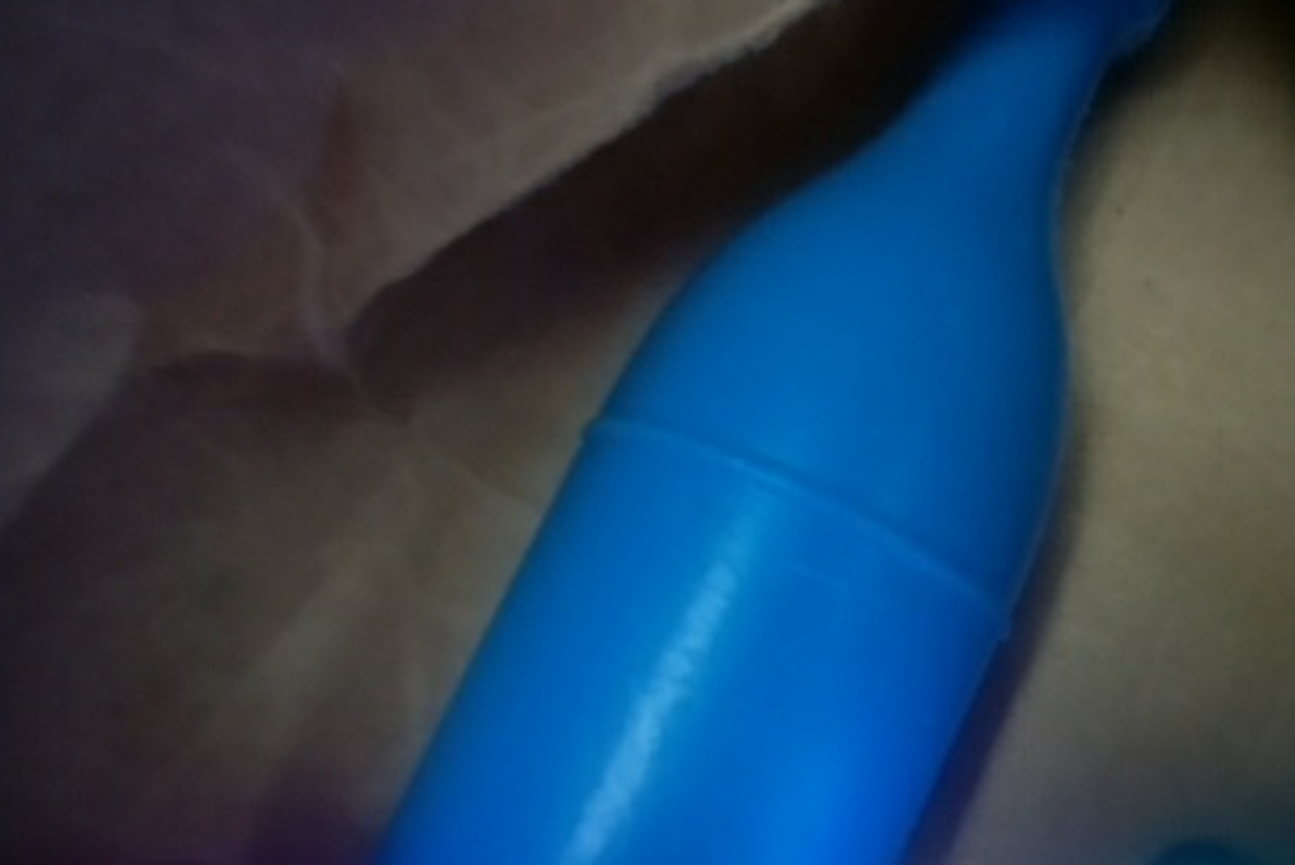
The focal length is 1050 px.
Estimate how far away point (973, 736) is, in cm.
8.5
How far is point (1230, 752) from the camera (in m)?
0.079
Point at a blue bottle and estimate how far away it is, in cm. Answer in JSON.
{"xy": [751, 660], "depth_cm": 6.6}
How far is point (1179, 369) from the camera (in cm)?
8.6
